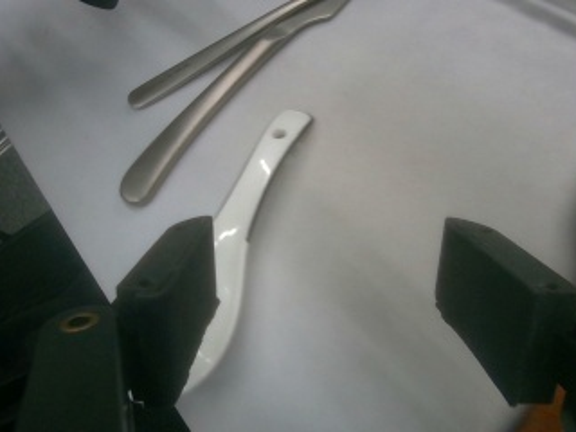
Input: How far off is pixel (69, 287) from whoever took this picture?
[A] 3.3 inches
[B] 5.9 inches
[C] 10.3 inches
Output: C
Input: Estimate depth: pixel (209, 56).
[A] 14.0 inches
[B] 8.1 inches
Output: B
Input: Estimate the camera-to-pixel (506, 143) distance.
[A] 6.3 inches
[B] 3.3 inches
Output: A
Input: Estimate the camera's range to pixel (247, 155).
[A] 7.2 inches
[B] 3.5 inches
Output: A
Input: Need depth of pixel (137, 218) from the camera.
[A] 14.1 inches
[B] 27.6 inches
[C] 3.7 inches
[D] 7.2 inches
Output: D
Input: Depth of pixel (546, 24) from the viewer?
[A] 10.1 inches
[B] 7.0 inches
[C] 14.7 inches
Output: B
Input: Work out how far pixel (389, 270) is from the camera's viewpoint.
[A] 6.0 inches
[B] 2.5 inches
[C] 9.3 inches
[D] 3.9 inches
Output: A
